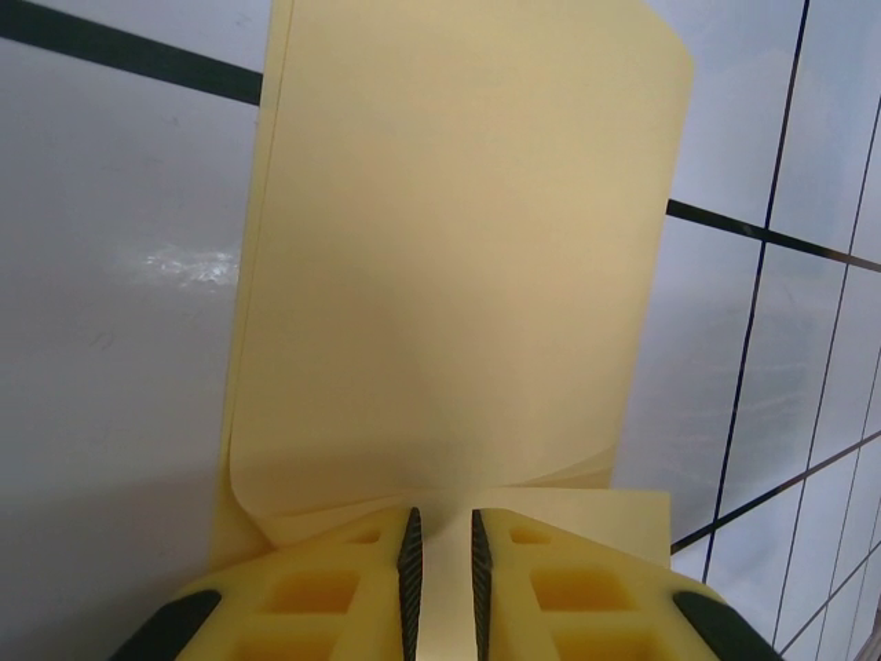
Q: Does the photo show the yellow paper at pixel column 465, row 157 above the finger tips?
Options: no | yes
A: yes
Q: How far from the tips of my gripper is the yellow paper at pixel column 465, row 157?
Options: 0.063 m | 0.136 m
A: 0.063 m
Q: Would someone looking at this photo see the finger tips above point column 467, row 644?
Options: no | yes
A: yes
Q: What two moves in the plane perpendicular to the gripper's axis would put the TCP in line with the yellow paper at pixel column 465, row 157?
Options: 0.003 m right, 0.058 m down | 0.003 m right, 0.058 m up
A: 0.003 m right, 0.058 m up
